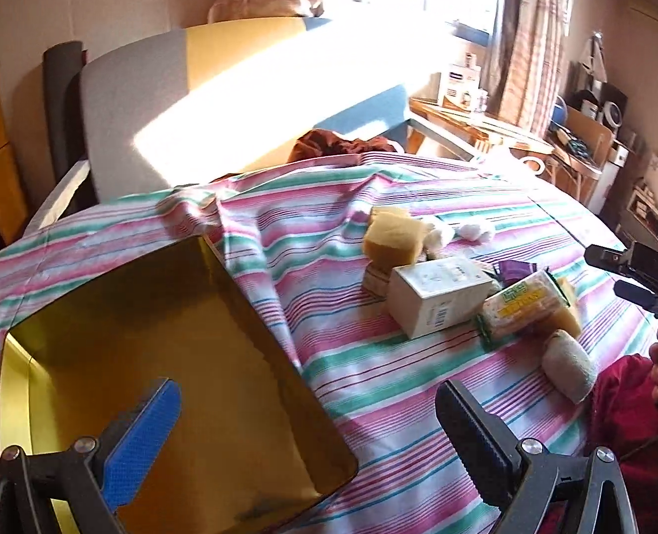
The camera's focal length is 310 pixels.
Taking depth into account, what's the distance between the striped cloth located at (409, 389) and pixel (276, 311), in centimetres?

15 cm

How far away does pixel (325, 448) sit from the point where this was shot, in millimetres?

205 mm

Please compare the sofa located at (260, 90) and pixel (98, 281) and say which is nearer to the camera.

pixel (98, 281)

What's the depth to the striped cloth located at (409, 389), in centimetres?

24 cm

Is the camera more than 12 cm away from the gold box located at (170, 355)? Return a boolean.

true

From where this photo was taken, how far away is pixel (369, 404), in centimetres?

23 cm

